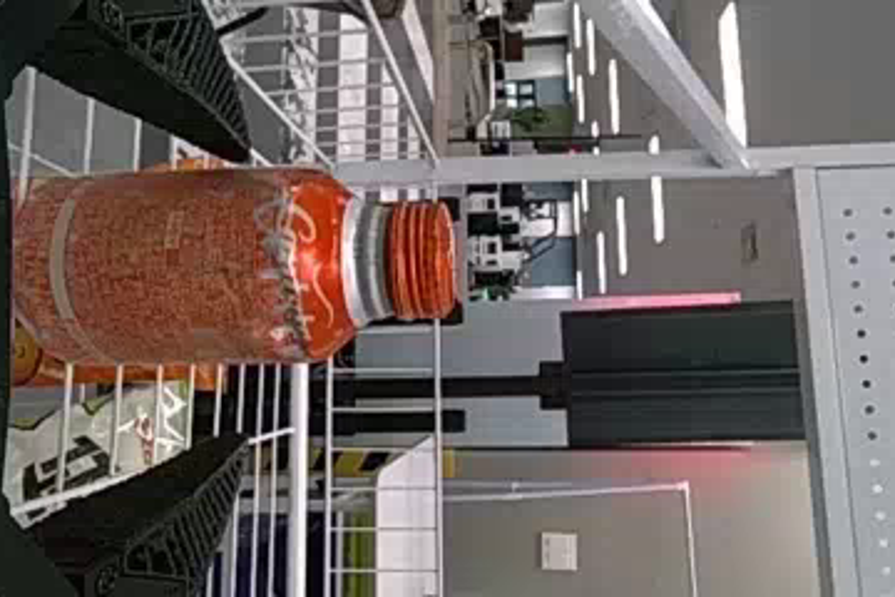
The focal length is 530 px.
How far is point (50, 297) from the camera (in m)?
0.152
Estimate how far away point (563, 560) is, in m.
1.788
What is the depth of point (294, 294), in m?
0.154
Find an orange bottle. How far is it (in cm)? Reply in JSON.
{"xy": [197, 264], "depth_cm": 15.2}
